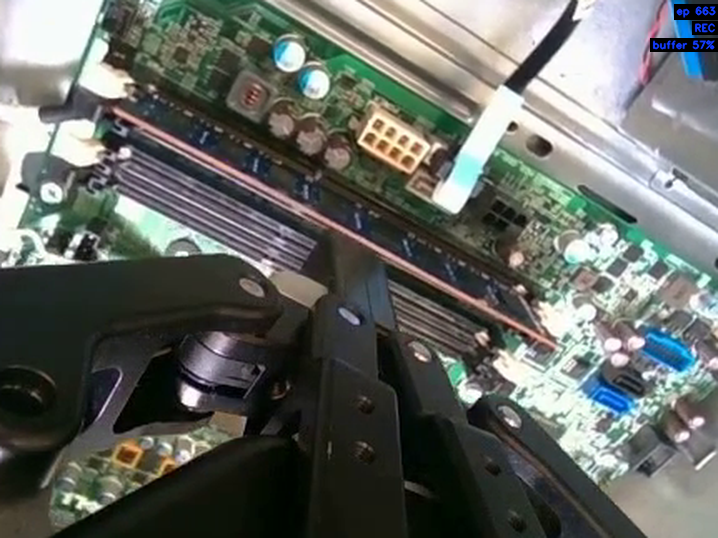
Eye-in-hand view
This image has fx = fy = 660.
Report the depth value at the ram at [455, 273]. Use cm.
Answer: 19.1 cm.
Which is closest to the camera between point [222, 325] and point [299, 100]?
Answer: Point [222, 325].
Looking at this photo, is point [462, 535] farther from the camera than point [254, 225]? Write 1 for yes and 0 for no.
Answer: 0
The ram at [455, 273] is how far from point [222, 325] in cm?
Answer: 10.0 cm.
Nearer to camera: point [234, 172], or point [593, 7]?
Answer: Point [234, 172].
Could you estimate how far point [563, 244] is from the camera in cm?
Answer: 21.3 cm.
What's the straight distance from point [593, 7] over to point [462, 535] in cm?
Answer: 17.3 cm.
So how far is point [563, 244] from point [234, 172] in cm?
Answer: 10.9 cm.
